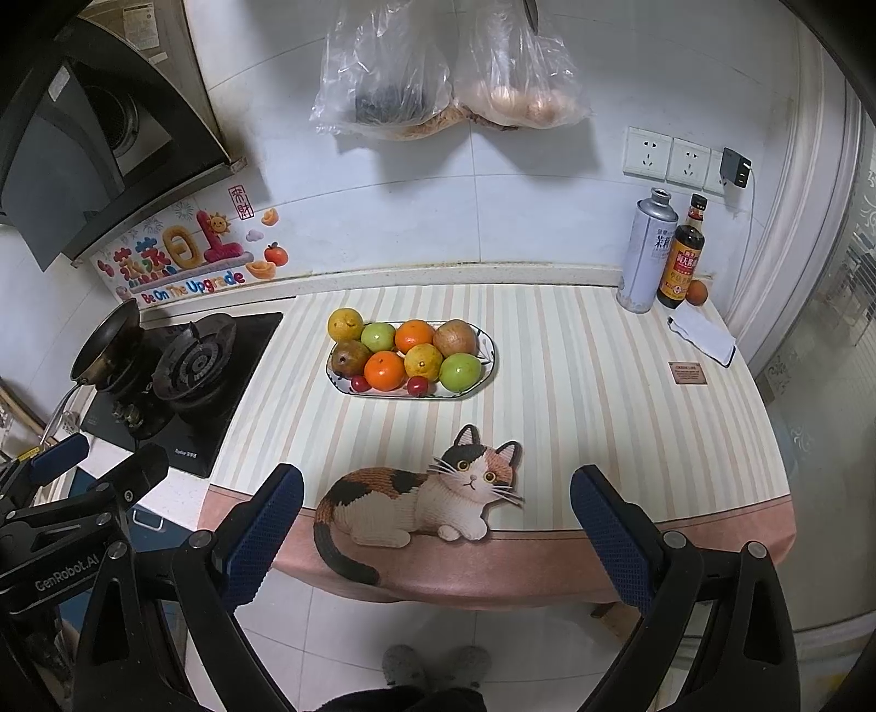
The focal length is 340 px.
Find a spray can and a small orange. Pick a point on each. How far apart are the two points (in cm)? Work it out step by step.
Spray can: pixel (655, 220), depth ≈ 43.1 cm
Small orange: pixel (415, 332), depth ≈ 53.5 cm
Difference across the image ≈ 43.7 cm
Depth difference = 53.5 - 43.1 = 10.4 cm
Total distance = √(difference across the image² + depth difference²) = √(43.7² + 10.4²) = 44.9 cm
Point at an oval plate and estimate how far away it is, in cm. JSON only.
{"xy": [485, 342], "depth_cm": 54.7}
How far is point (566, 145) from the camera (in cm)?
43.4
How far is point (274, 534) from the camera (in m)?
0.087
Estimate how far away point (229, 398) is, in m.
0.569
